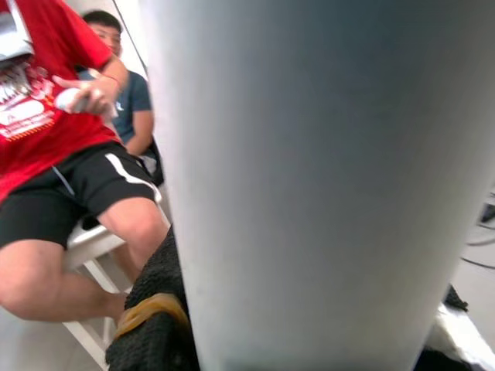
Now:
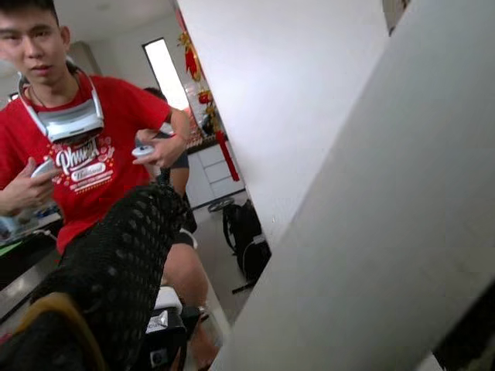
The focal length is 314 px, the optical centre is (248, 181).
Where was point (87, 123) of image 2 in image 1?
[9, 47]
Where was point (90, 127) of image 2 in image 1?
[13, 53]
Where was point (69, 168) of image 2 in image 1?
out of view
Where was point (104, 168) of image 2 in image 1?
[42, 108]
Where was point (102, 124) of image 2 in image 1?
[31, 50]
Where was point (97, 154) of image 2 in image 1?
[29, 89]
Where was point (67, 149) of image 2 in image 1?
out of view
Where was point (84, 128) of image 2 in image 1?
[5, 54]
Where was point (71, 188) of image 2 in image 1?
[1, 133]
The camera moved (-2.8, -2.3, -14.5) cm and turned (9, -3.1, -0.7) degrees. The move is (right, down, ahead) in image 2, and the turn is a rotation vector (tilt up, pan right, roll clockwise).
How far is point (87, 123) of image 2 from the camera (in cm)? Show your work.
Match in image 1: (9, 47)
Lens distortion: small
Corrected for the turn = (9, 47) rotated by (-9, 3.1, 0.7) degrees = (47, 103)
Disparity in x = 47 - 87 = -40 px
Pixels from centre = 47 - 248 = -201 px
Depth = (focal length * move right - pixels from centre * move ahead) / disparity = (314 * (-2.8) - (-201) * (-14.5)) / (-40) = (-879.2 - 2914.5) / (-40) = -3793.7 / (-40) = 94.8 cm
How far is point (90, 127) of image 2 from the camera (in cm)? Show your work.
Match in image 1: (13, 53)
Lens distortion: small
Corrected for the turn = (13, 53) rotated by (-9, 3.1, 0.7) degrees = (50, 109)
Disparity in x = 50 - 90 = -40 px
Pixels from centre = 50 - 248 = -198 px
Depth = (focal length * move right - pixels from centre * move ahead) / disparity = (314 * (-2.8) - (-198) * (-14.5)) / (-40) = (-879.2 - 2871) / (-40) = -3750.2 / (-40) = 93.8 cm
